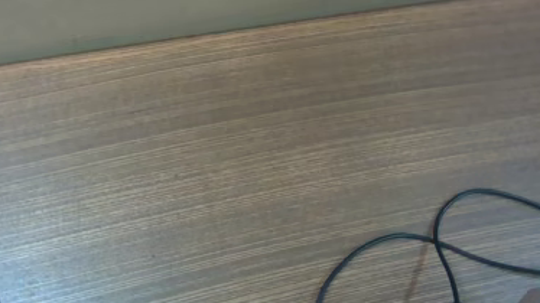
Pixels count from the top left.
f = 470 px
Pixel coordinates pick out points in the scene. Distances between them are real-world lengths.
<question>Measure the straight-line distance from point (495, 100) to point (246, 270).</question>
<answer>280 mm</answer>
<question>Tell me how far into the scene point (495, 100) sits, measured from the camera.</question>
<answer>452 mm</answer>
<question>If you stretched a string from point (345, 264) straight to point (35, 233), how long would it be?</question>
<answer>251 mm</answer>
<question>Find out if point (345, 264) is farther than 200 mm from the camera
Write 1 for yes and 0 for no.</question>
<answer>1</answer>
